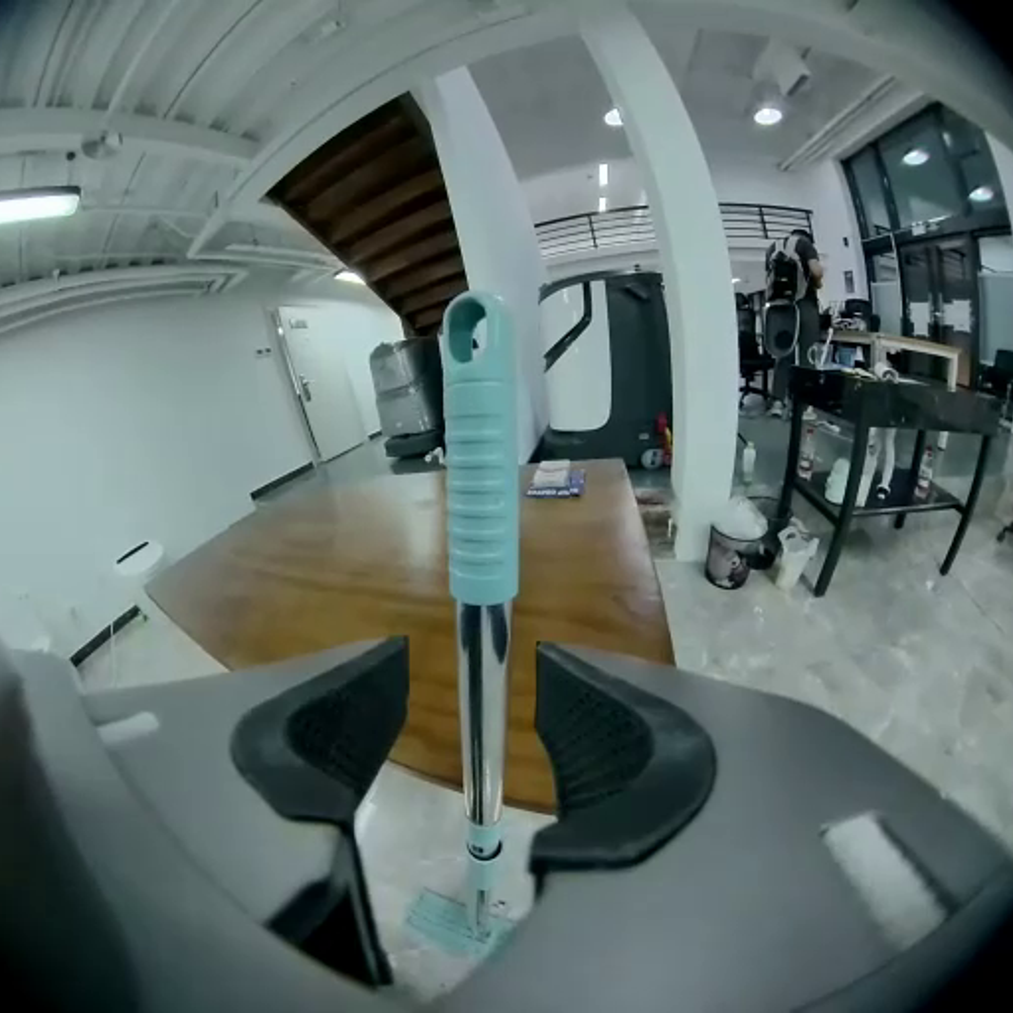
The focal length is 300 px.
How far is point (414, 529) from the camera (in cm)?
49.8
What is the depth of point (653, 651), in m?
0.206
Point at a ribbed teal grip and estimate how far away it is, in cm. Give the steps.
Location: (479, 378)
Opposite edges: (448, 449), (515, 447)
Apparent size = √((515 − 448)² + (449 − 447)²) = 67 px
Physical size ≈ 1.9 cm
Distance = focal length × physical size ÷ apparent size = 300 × 1.9 ÷ 67 = 8.5 cm
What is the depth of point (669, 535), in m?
1.188
